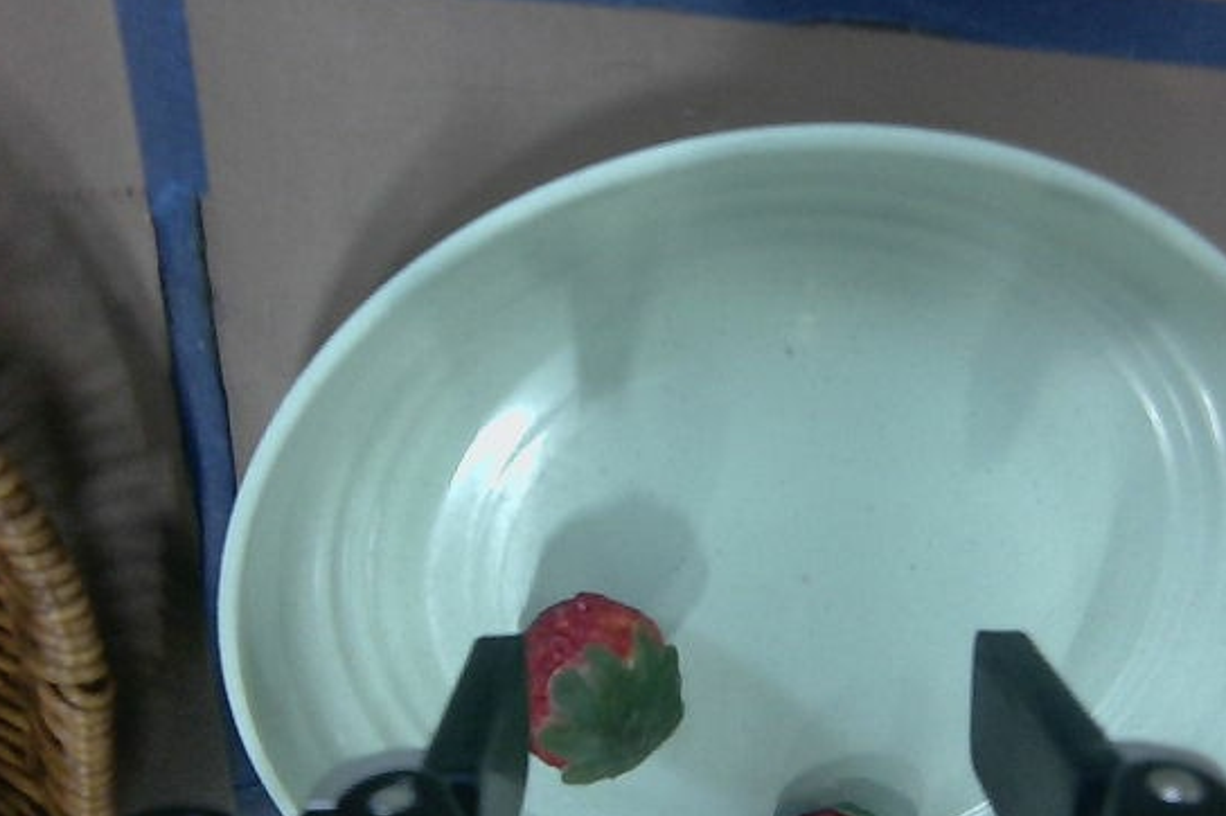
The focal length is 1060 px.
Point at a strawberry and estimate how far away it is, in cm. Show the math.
Pixel: (605, 686)
Edge pixels: (599, 595), (609, 777)
Apparent size = √((609 − 599)² + (777 − 595)²) = 182 px
True size ≈ 3.3 cm
Distance = focal length × true size ÷ apparent size = 1060 × 3.3 ÷ 182 = 19.2 cm
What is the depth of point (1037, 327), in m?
0.169
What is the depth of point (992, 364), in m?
0.175
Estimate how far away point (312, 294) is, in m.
0.173
